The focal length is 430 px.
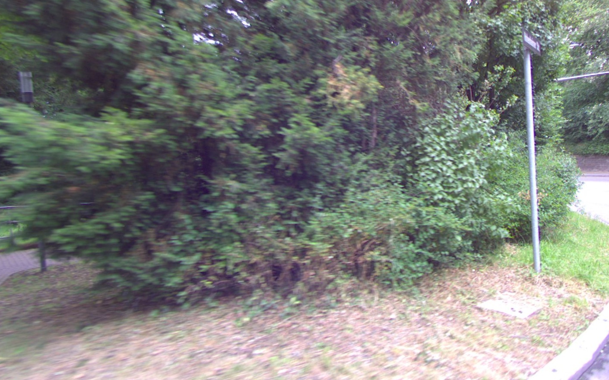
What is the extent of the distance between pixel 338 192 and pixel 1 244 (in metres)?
2.99

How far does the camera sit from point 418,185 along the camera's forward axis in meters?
5.47

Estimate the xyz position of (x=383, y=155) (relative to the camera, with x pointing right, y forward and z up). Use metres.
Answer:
(0.97, 5.18, 0.40)

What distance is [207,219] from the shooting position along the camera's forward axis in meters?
3.92

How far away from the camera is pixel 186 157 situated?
15.2 feet

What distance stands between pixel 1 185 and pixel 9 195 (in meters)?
0.35

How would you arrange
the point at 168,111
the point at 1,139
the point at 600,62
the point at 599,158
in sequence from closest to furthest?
the point at 1,139 < the point at 168,111 < the point at 600,62 < the point at 599,158

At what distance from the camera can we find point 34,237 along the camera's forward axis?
141 inches

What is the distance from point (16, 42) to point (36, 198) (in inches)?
54.3

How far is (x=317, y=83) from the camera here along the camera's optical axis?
13.5 feet

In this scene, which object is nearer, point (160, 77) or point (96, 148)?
point (96, 148)

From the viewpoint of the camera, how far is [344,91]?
392 centimetres

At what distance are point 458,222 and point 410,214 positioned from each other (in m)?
0.53

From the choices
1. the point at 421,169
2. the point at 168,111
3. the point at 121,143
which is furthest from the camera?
the point at 421,169

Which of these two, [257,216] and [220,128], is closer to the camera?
[220,128]

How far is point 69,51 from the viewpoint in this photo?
3.94 m

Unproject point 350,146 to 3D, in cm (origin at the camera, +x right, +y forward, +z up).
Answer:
(55, 503, 50)

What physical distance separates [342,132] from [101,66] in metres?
2.32

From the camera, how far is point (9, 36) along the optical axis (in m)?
3.82

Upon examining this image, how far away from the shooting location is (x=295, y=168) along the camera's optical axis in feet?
14.3

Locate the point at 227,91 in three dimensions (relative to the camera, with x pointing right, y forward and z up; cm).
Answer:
(-67, 376, 83)

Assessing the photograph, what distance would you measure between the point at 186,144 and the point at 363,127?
235 cm

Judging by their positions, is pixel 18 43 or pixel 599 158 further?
pixel 599 158
